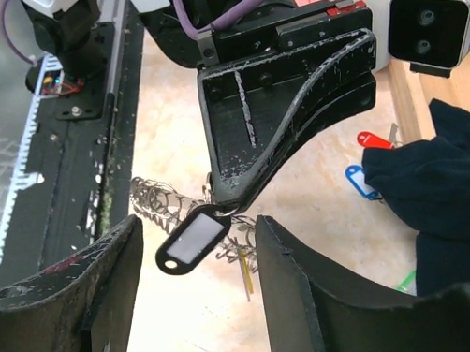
Excluding the object nearer the right edge of the view, which one remains, the black tag at (203, 228) or the blue tag at (355, 174)?
=> the black tag
Suppose the red tag at (367, 139) is pushed on its left side, camera view. Does it slide toward the black tag at (203, 228)?
=> no
To nudge the red tag at (367, 139) with the gripper, which way should the gripper head, right or left, from the camera's view?
=> right
By the rule that equal-sized things look smaller with distance, which of two equal-sized objects at these positions would seem smallest, the black tag at (203, 228) or the blue tag at (355, 174)?
=> the blue tag
Scanning the photo from top to bottom, do you reach the black tag at (203, 228) before the red tag at (367, 139)?
=> no
From the camera's view, which side of the gripper is the blue tag at (355, 174) on, left or right?
=> right
